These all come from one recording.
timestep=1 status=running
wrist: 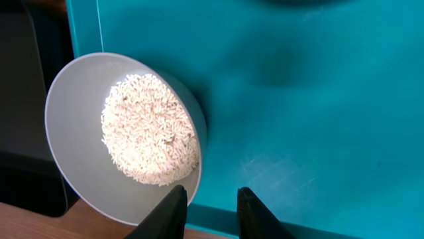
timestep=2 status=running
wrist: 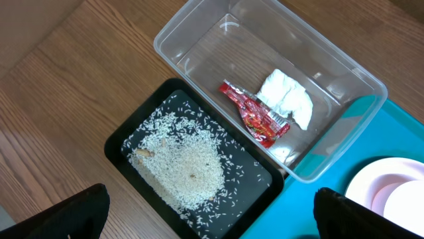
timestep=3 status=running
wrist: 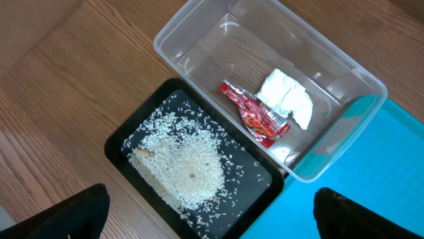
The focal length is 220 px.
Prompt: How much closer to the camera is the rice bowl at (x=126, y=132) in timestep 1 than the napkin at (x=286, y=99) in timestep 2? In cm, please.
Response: 19.7 centimeters

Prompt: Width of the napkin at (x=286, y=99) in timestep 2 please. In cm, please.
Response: approximately 6.5 centimeters

